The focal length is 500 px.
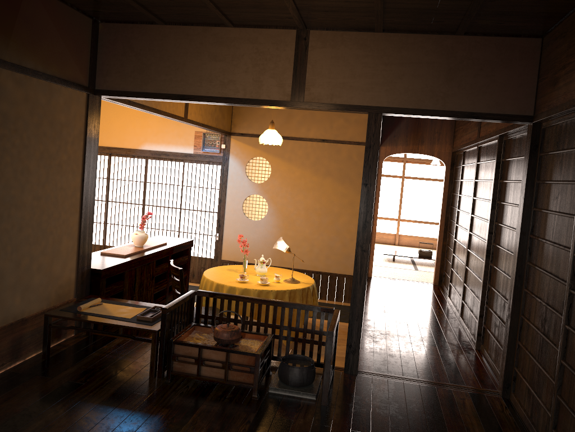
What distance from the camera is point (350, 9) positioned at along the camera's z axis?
3.29 meters

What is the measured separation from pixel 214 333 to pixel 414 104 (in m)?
2.19

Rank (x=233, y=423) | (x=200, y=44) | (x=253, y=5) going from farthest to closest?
(x=200, y=44) → (x=253, y=5) → (x=233, y=423)

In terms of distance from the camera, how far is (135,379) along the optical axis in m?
3.42

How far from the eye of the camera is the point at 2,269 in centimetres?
330

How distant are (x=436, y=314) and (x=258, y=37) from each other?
378cm

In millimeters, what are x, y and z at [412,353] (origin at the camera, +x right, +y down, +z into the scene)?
(1108, 1345, 4414)

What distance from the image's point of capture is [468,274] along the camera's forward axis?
17.8ft

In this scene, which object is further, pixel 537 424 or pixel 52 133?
pixel 52 133

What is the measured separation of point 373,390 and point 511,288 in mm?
1257

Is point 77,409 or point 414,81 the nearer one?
point 77,409

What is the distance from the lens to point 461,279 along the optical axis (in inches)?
226

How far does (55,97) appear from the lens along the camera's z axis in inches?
144

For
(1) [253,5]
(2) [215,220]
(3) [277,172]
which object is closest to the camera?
(1) [253,5]

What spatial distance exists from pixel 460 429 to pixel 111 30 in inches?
154

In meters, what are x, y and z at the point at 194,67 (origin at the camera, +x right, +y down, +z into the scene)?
(-0.74, -1.07, 3.96)

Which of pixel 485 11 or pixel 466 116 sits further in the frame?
pixel 466 116

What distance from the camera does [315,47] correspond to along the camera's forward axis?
379cm

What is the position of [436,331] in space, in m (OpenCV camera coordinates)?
(1.54, 1.34, 5.15)

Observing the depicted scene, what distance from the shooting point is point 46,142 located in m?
3.61

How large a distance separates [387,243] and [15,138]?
951 centimetres

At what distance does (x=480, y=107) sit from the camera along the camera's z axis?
142 inches

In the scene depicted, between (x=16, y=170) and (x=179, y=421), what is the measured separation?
1953 millimetres
